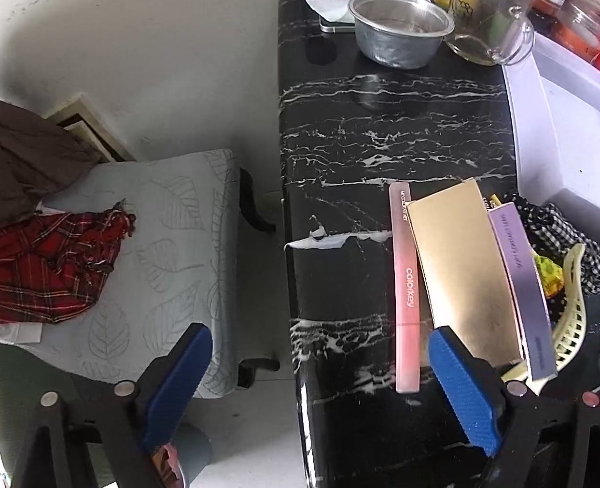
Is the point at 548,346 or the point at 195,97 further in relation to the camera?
the point at 195,97

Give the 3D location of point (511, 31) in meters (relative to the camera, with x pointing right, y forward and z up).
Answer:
(0.188, 0.163, 0.195)

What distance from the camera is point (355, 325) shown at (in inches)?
6.78

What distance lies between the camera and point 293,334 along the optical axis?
0.594 ft

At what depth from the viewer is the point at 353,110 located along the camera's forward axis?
22.2 centimetres

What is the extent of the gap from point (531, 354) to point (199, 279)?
48.2 cm

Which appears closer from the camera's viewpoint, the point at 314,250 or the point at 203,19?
the point at 314,250

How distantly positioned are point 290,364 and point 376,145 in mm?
792

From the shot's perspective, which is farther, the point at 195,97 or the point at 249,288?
the point at 249,288

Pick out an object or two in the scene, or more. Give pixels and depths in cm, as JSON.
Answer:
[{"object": "slim pink box", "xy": [408, 289], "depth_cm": 16.3}, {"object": "purple box", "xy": [523, 289], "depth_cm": 10.8}, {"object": "black marble table", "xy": [367, 134], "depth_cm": 21.4}, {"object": "padded seat", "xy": [149, 265], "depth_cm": 50.5}, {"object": "gold box", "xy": [463, 274], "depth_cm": 13.1}]

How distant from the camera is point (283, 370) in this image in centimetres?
85.8

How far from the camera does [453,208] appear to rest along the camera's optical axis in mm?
140

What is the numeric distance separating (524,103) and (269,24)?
0.40 meters

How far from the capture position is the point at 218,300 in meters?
0.48

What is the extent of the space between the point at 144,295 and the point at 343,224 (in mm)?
446

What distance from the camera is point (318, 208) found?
19.9 centimetres

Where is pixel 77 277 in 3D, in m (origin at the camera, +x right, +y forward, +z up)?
(-0.442, 0.465, -0.065)

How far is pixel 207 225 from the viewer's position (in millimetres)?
524
